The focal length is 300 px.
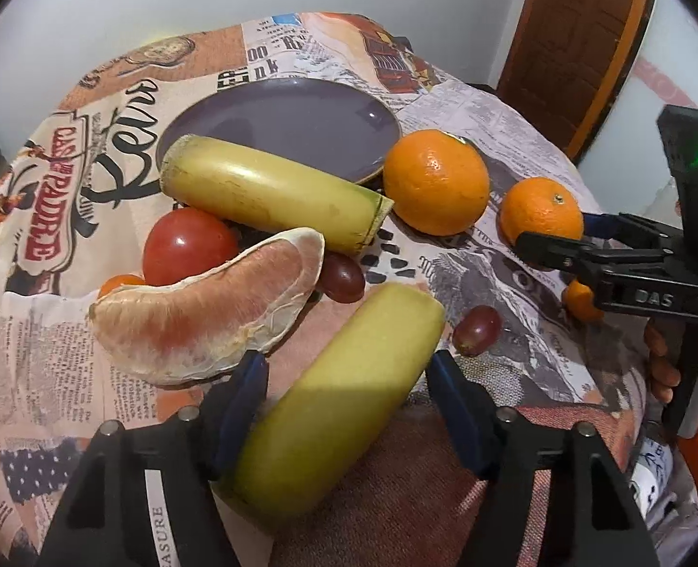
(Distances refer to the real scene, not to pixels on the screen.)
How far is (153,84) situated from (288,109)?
236 millimetres

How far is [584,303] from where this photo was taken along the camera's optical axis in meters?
0.145

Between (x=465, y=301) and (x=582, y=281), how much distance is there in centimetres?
6.6

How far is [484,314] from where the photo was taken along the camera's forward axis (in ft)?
0.417

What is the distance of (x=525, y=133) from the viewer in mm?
286

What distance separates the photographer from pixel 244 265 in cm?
11.2

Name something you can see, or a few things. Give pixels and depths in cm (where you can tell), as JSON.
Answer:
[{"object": "purple plate", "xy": [290, 123], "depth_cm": 22.6}, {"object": "wooden door", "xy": [577, 47]}, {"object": "pomelo segment", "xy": [208, 305], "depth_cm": 10.7}, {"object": "tomato", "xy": [186, 245], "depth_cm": 11.2}]

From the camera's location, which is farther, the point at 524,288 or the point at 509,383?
the point at 524,288

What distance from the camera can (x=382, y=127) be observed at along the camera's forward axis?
22.0cm

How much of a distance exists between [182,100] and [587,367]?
460 mm

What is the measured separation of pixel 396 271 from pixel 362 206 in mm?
43

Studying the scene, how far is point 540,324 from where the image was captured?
0.150m

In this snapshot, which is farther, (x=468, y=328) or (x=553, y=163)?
(x=553, y=163)

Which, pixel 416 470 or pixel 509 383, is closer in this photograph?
pixel 416 470

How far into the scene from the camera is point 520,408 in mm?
112

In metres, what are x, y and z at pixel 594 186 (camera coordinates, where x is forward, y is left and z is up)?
(0.902, -1.073, 0.419)

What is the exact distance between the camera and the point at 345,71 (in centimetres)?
30.1

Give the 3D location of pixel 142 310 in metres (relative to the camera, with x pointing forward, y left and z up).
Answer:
(0.092, 0.078, -0.011)
